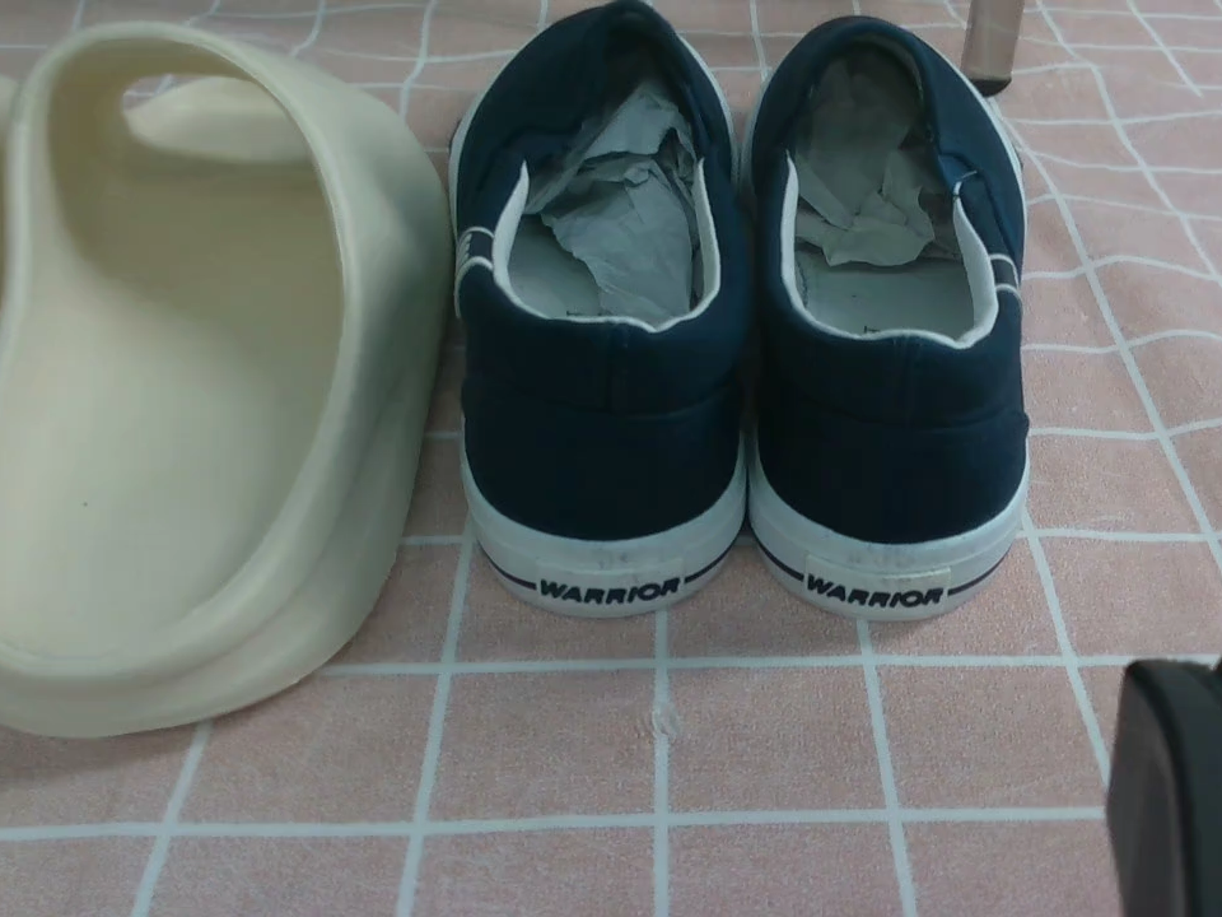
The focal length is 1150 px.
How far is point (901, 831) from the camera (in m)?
0.24
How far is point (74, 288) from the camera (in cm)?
29.5
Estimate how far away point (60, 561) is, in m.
0.25
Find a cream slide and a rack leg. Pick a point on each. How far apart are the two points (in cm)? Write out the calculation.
Cream slide: at (186, 383), depth ≈ 30.5 cm
Rack leg: at (993, 37), depth ≈ 49.3 cm
Offset across the image ≈ 30.4 cm
Depth offset = 49.3 - 30.5 = 18.8 cm
Distance = √(offset across the image² + depth offset²) = √(30.4² + 18.8²) = 35.7 cm
